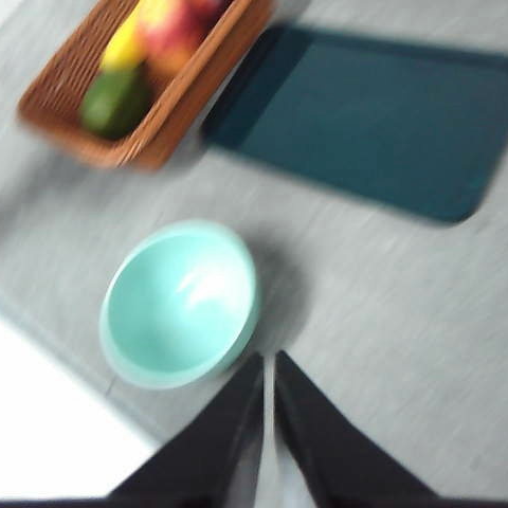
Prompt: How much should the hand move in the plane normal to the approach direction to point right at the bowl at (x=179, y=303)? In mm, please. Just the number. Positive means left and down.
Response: (74, 113)

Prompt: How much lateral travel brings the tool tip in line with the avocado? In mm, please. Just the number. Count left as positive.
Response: 151

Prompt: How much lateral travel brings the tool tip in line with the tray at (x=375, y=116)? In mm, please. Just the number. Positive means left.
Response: -93

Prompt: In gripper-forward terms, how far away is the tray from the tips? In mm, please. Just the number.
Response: 321

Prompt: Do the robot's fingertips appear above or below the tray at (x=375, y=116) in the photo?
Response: below

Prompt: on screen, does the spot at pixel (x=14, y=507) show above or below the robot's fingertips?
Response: below

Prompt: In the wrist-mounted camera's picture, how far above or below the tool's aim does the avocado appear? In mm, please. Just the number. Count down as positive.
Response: -38

